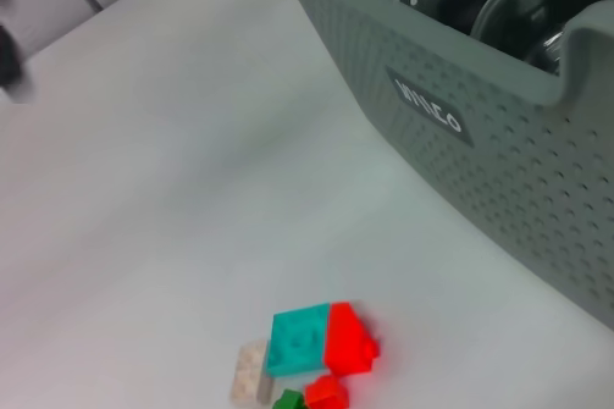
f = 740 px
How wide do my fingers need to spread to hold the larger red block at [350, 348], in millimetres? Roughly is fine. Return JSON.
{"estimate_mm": 24}

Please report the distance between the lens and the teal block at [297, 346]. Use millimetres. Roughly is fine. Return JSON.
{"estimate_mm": 358}

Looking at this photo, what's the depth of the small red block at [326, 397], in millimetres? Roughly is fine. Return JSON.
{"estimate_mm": 328}

